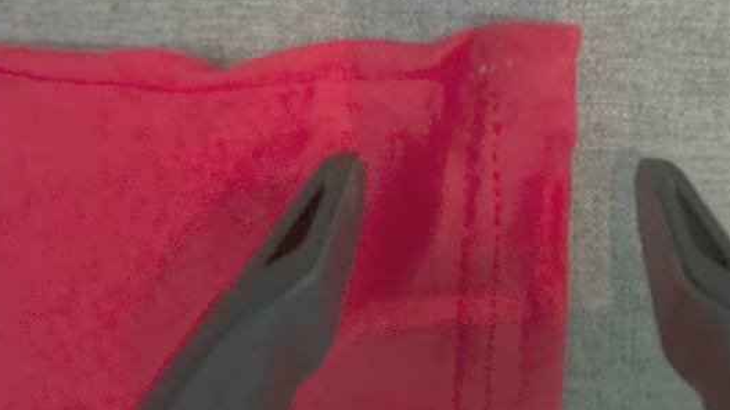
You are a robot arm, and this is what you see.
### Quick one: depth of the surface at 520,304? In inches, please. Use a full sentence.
Looking through the camera, the surface at 520,304 is about 4.6 in away.

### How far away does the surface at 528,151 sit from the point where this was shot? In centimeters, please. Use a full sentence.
Relative to the camera, the surface at 528,151 sits at a depth of 10.9 cm.

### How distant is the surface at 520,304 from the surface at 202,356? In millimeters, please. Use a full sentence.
The distance of the surface at 202,356 from the surface at 520,304 is about 60 mm.

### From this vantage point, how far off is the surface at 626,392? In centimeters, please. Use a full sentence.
From the lens, the surface at 626,392 is about 12.1 cm away.

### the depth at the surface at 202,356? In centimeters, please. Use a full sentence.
From the viewpoint of this photo, the surface at 202,356 is 7.5 cm away.

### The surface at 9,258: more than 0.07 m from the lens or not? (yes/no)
Yes.

